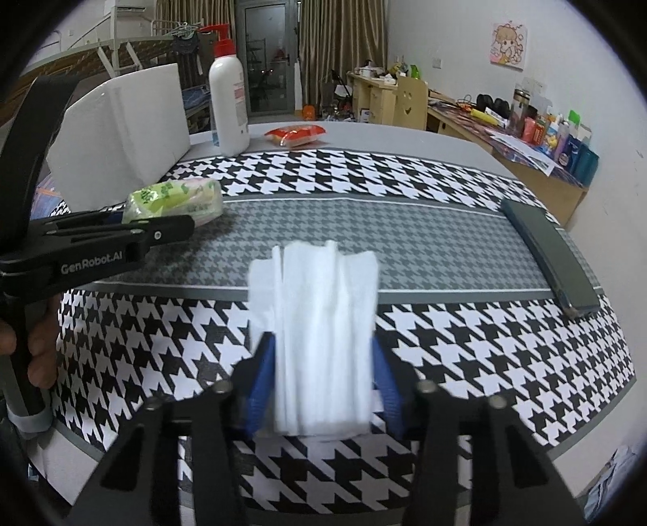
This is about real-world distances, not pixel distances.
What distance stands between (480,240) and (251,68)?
404.1cm

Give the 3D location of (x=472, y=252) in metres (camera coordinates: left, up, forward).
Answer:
(-0.124, 0.020, 0.180)

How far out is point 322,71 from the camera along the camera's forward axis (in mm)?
2532

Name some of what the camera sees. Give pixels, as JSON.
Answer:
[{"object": "dark flat case", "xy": [550, 251]}]

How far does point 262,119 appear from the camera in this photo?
3029mm

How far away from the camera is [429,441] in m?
0.050

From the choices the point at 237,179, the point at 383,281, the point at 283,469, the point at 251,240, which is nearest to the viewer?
the point at 283,469

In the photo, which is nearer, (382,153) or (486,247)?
(486,247)

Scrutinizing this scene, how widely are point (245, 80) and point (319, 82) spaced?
1140 mm

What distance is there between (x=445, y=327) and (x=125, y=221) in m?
0.226

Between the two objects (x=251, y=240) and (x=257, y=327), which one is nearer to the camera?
(x=257, y=327)

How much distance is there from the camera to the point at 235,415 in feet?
0.215

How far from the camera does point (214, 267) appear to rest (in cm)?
16.4

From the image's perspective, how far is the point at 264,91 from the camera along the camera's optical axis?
2.903m

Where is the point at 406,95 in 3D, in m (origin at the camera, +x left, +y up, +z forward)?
(-0.362, 0.793, 0.834)

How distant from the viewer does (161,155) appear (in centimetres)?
25.6

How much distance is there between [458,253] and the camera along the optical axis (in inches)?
7.00

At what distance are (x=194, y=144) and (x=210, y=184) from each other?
29.3 cm
